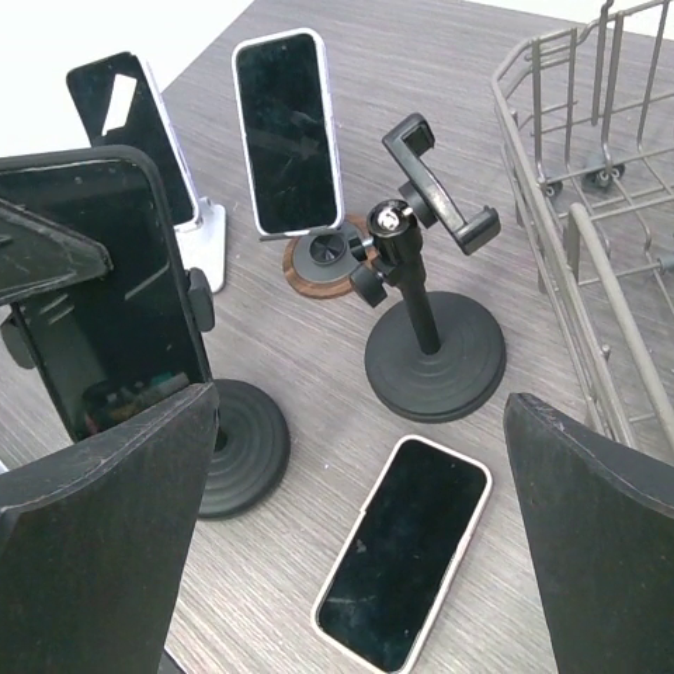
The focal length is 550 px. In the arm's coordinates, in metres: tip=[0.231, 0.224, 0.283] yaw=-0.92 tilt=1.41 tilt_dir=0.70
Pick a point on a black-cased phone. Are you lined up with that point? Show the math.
Black-cased phone: at (377, 607)
Where the gripper would land, going straight down: (465, 552)
Gap right in the picture ≈ -0.060 m
Gap up in the picture ≈ -0.032 m
Picture right, in the arm's axes = (cos(yaw), sin(yaw)) = (cos(-0.92), sin(-0.92)) = (0.606, -0.796)
Picture up, in the arm's axes = (-sin(yaw), cos(yaw)) = (0.796, 0.606)
Move = gap right * picture right + gap up * picture up = -0.060 * (0.606, -0.796) + (-0.032) * (0.796, 0.606) = (-0.062, 0.028) m
Target = tip + move = (0.231, 0.224) + (-0.062, 0.028) = (0.169, 0.252) m
Distance to move = sqrt((-0.062)^2 + 0.028^2) = 0.068 m
Lined up (within 0.02 m)? 0.068 >= 0.02, so no
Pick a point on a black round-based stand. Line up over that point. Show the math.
Black round-based stand: at (252, 450)
Where the gripper would land, going straight down: (465, 552)
Gap right in the picture ≈ -0.156 m
Gap up in the picture ≈ 0.079 m
Picture right, in the arm's axes = (cos(yaw), sin(yaw)) = (cos(-0.92), sin(-0.92)) = (0.606, -0.796)
Picture up, in the arm's axes = (-sin(yaw), cos(yaw)) = (0.796, 0.606)
Move = gap right * picture right + gap up * picture up = -0.156 * (0.606, -0.796) + 0.079 * (0.796, 0.606) = (-0.032, 0.172) m
Target = tip + move = (0.231, 0.224) + (-0.032, 0.172) = (0.199, 0.396) m
Distance to move = sqrt((-0.032)^2 + 0.172^2) = 0.175 m
Lined up already (within 0.02 m)? 0.175 >= 0.02, so no
